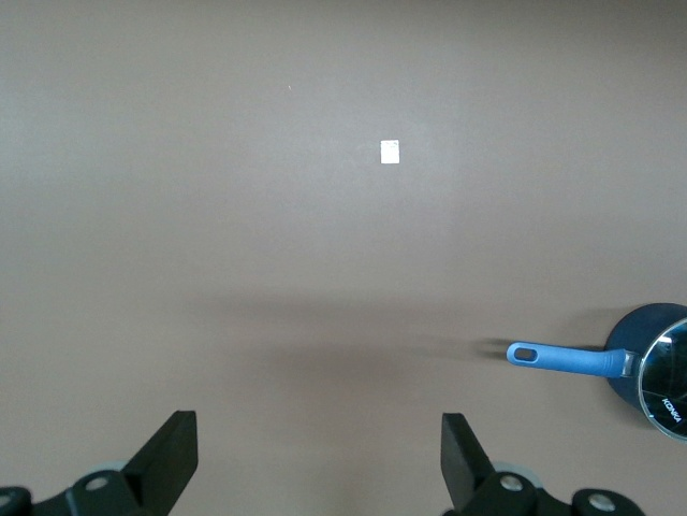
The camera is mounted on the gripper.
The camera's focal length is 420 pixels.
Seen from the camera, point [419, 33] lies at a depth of 54.6 centimetres.
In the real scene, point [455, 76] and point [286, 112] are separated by 23.2 centimetres, point to point.
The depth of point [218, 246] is 58.5 centimetres.
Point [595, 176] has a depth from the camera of 56.5 centimetres.
